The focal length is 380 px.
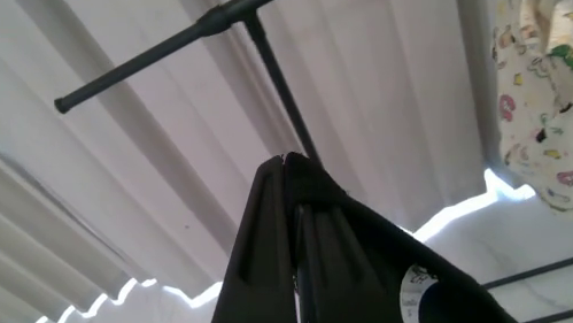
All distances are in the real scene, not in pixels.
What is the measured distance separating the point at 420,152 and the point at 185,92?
848mm

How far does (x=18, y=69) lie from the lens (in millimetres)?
1019

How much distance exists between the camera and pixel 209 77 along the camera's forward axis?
112.0 centimetres

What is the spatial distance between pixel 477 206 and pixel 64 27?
1.495m

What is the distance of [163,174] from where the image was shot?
133.7 centimetres

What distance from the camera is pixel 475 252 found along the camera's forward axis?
52.36 inches

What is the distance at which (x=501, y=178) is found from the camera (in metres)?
1.449

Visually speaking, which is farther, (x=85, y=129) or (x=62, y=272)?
(x=62, y=272)

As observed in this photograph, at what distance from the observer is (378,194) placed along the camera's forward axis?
1.492m

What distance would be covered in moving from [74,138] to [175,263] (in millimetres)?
751

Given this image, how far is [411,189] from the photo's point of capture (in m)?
1.488

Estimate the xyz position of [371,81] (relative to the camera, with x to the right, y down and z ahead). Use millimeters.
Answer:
(257, -245, 1183)

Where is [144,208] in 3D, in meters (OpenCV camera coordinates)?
(-0.573, 0.191, 1.435)

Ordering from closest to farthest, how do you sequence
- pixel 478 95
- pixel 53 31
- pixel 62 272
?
pixel 53 31, pixel 478 95, pixel 62 272

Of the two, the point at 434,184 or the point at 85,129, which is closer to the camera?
the point at 85,129

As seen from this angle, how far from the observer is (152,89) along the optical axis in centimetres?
112.5

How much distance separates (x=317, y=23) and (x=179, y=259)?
1174 millimetres

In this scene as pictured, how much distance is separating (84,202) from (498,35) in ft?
4.603

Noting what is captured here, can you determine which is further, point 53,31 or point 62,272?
point 62,272

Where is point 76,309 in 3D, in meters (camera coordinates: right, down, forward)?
(-1.121, 0.791, 1.831)

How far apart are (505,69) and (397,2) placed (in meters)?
0.430

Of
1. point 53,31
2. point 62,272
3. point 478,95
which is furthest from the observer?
point 62,272

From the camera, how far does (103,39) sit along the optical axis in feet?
3.297
